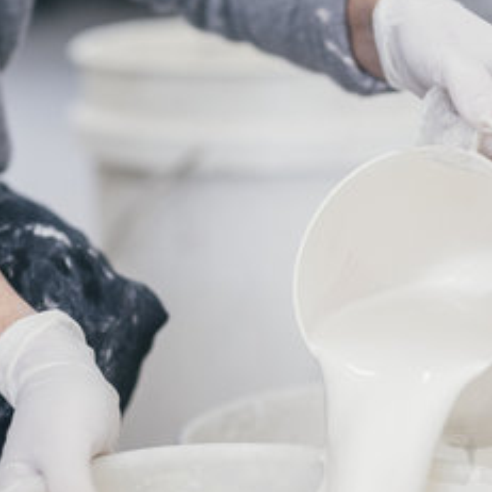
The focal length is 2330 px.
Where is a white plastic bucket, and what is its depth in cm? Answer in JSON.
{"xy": [216, 199], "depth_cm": 174.6}
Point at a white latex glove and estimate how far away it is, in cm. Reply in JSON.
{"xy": [47, 435], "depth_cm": 109.0}
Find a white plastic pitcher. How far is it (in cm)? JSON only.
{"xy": [435, 233], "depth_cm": 121.3}
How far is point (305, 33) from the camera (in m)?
1.390
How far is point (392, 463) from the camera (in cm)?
106.5
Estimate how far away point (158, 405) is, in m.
1.787
